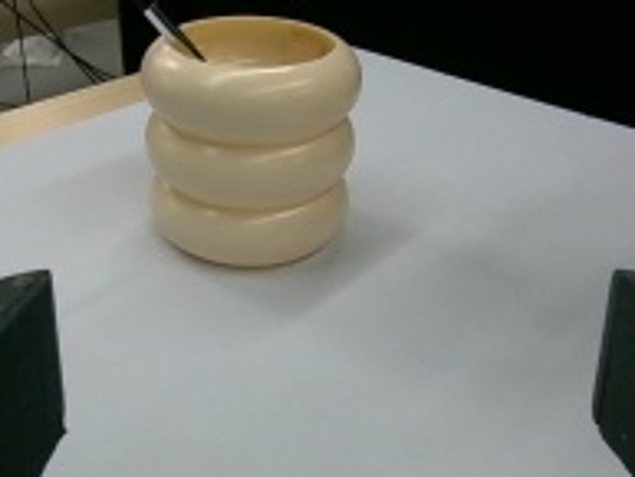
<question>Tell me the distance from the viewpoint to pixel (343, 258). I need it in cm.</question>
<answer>36.5</answer>
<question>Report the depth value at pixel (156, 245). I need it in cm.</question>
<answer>36.1</answer>
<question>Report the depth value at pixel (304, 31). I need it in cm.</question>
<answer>36.3</answer>
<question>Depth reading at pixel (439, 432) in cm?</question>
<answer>26.7</answer>
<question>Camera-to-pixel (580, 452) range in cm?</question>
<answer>26.5</answer>
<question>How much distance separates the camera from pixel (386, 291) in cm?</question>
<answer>34.1</answer>
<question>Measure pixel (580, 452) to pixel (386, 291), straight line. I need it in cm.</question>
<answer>11.3</answer>
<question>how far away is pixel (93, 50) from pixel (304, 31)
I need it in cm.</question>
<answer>203.4</answer>
